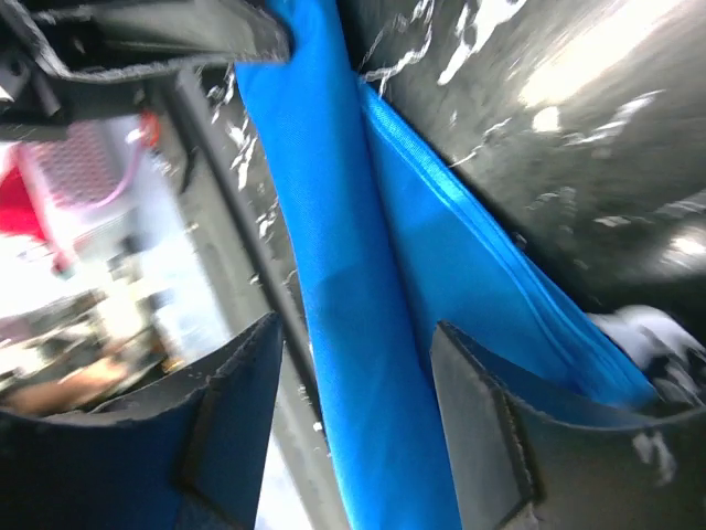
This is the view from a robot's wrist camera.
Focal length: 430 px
Which sits in front relative to the camera, the point at (403, 315) or the point at (535, 427)? point at (535, 427)
i need the depth for the napkin located at (364, 364)
(in centimetres) Number only. 15.7
What's the extra depth of the point at (293, 305) beyond the point at (482, 360) (centimetres)? Number only. 17.1
